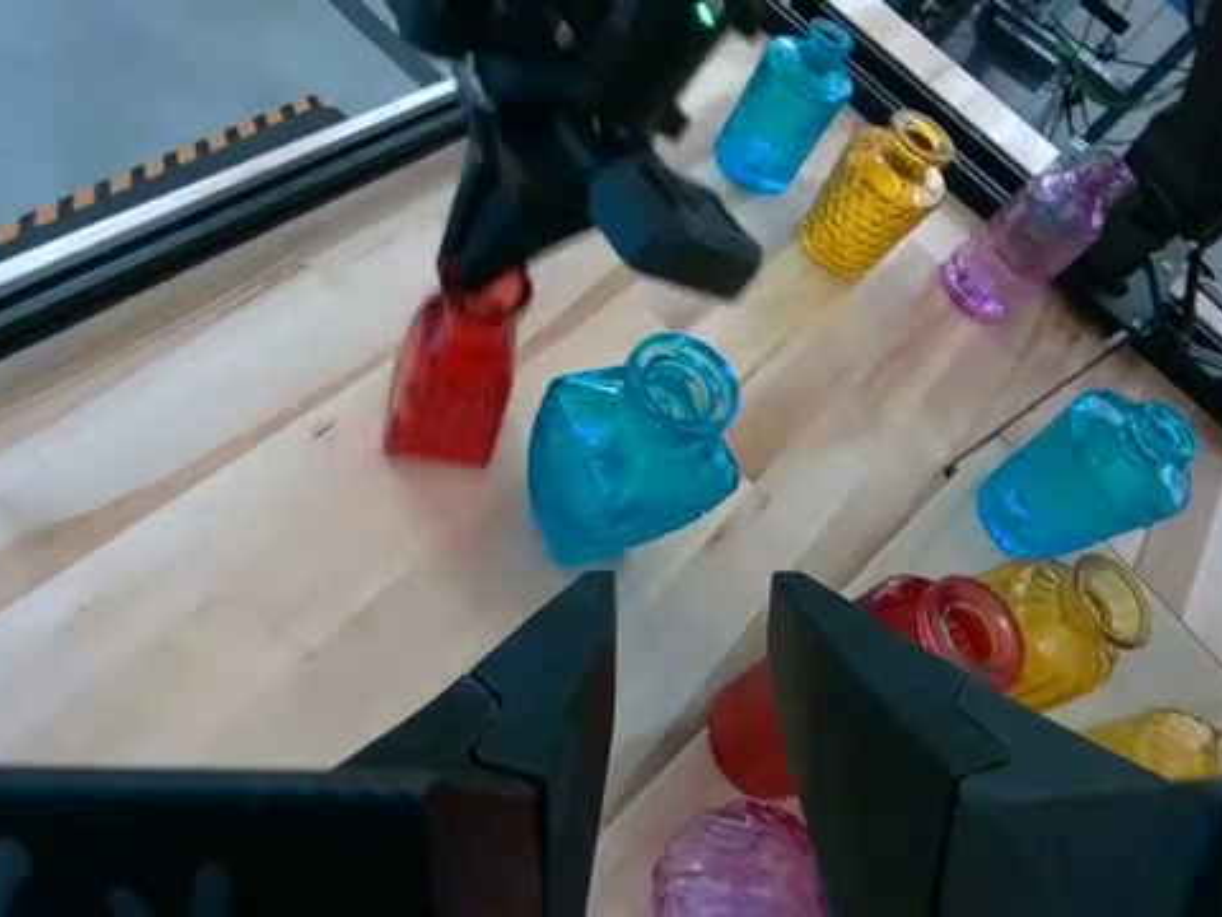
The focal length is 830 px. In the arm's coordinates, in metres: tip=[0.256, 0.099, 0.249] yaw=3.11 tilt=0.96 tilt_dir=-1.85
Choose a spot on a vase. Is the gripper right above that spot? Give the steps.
Vase: at (446, 383)
Spot straight below the gripper: (430, 860)
Offset right in the picture ≈ -0.025 m
Offset up in the picture ≈ 0.178 m
Picture right, in the arm's axes = (cos(yaw), sin(yaw)) = (cos(3.11), sin(3.11)) = (-1.000, 0.032)
Picture up, in the arm's axes = (-sin(yaw), cos(yaw)) = (-0.032, -1.000)
Move = offset right · picture right + offset up · picture up = -0.025 · (-1.000, 0.032) + 0.178 · (-0.032, -1.000) = (0.019, -0.179) m
New position = tip + move = (0.256, 0.099) + (0.019, -0.179) = (0.275, -0.080) m
Length of the move = √(0.019² + (-0.179)²) = 0.180 m
Lined up (within 0.02 m)? 0.180 ≥ 0.02, so no
